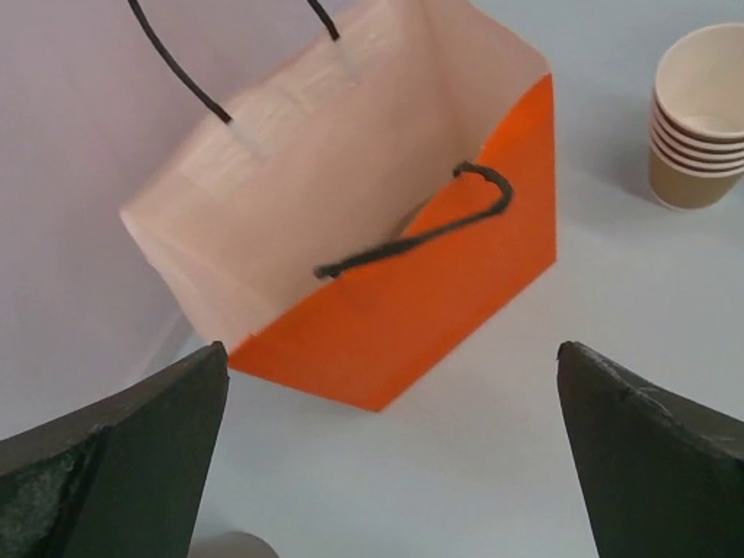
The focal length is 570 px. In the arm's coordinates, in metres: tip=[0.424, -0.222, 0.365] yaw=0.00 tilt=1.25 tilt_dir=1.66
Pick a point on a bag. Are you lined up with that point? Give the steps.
Bag: pixel (389, 158)
Going straight down, the gripper lands at: (513, 449)
Gap right in the image ≈ -0.065 m
Gap up in the image ≈ 0.209 m
Image right, in the arm's axes = (cos(yaw), sin(yaw)) = (cos(0.00), sin(0.00)) = (1.000, 0.000)
Image up, in the arm's axes = (-sin(yaw), cos(yaw)) = (0.000, 1.000)
Move = gap right × image right + gap up × image up = -0.065 × (1.000, 0.000) + 0.209 × (0.000, 1.000) = (-0.065, 0.209) m
Target = tip + move = (0.424, -0.222) + (-0.065, 0.209) = (0.359, -0.013) m
Distance to move = √((-0.065)² + 0.209²) = 0.219 m
Lined up (within 0.02 m)? 0.219 ≥ 0.02, so no
